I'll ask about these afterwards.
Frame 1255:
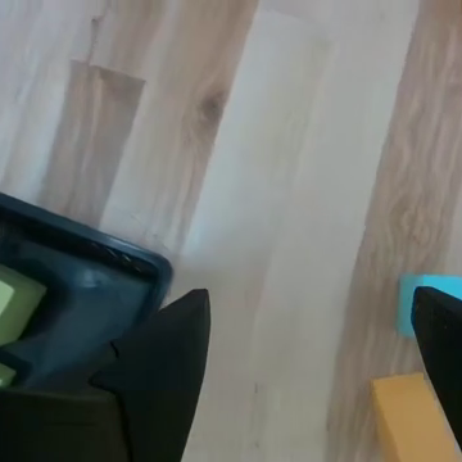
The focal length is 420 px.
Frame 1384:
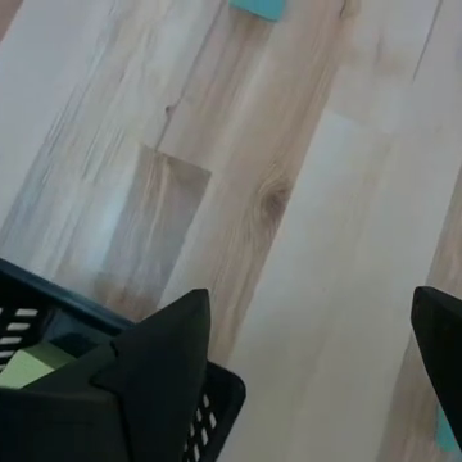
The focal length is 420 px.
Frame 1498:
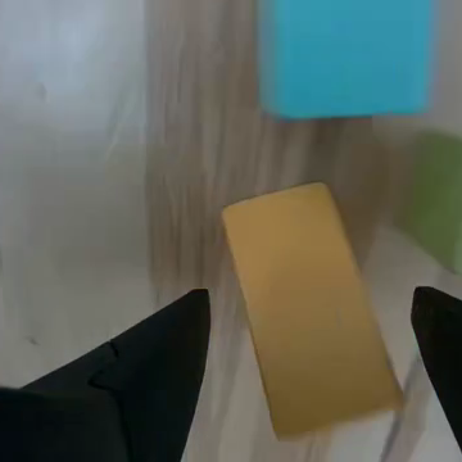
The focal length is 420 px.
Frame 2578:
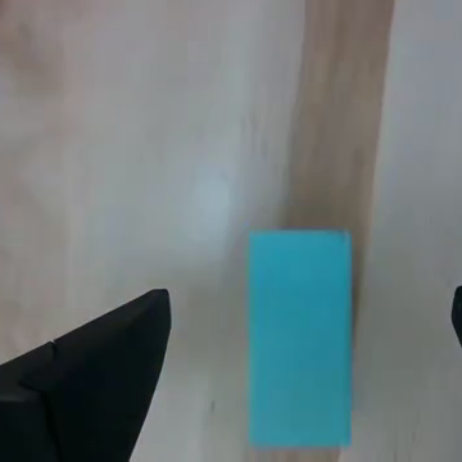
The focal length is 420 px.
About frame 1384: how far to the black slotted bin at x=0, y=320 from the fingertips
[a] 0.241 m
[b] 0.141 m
b
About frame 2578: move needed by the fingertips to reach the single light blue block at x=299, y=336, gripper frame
0.003 m left, then 0.012 m down, then 0.005 m forward
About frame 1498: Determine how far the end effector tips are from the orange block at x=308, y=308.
0.017 m
